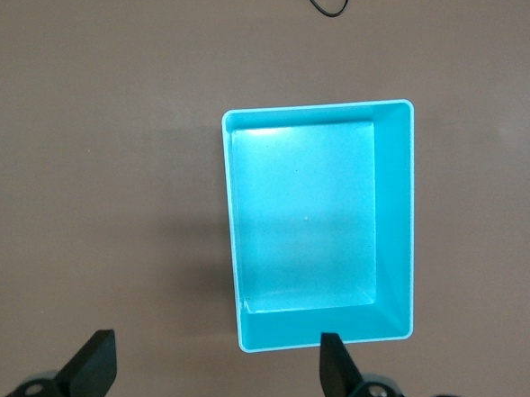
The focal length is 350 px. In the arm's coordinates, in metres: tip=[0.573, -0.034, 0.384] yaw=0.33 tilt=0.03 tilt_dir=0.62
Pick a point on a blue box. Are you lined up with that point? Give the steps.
Blue box: pixel (395, 223)
Where the gripper would land: (228, 226)
Error right in the picture ≈ 0.239 m
Error up in the picture ≈ 0.007 m
Picture right, in the arm's axes = (cos(yaw), sin(yaw)) = (cos(0.33), sin(0.33)) = (0.946, 0.324)
Picture up, in the arm's axes = (-sin(yaw), cos(yaw)) = (-0.324, 0.946)
Move = error right × picture right + error up × picture up = 0.239 × (0.946, 0.324) + 0.007 × (-0.324, 0.946) = (0.224, 0.084) m
Goal = tip + move = (0.573, -0.034) + (0.224, 0.084) = (0.797, 0.050) m
Distance to move = √(0.224² + 0.084²) = 0.239 m
Lined up (within 0.02 m)? 0.239 ≥ 0.02, so no
